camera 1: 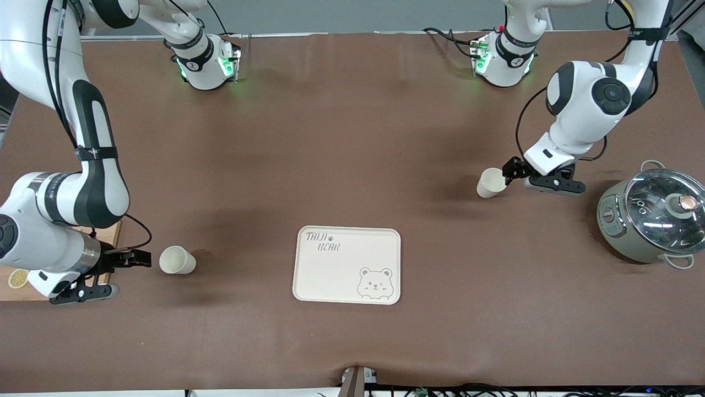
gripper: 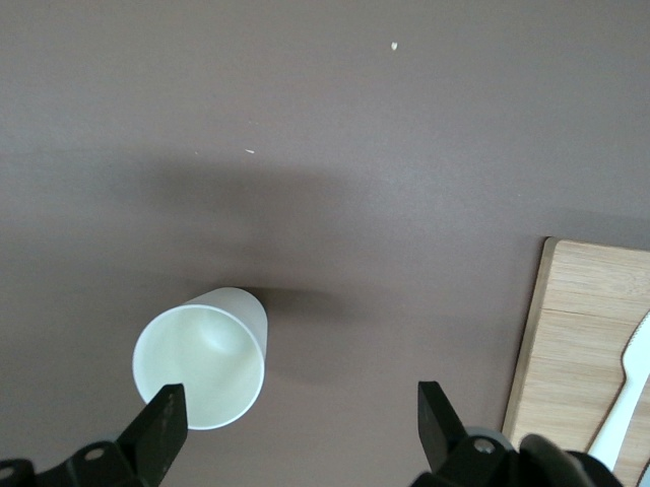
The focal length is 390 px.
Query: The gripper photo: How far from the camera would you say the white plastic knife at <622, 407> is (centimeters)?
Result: 29.3
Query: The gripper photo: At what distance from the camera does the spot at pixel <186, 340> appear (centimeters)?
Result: 28.2
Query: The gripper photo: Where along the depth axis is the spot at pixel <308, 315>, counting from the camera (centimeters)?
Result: 30.0
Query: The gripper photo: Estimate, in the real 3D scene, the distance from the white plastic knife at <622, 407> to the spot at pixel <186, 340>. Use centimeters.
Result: 32.7
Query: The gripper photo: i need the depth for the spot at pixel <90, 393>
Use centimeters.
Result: 30.9
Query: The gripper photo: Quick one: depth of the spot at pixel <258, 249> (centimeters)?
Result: 29.4
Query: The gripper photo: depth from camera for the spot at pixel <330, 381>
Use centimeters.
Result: 30.7
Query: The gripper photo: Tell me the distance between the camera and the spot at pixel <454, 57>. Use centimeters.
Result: 27.4
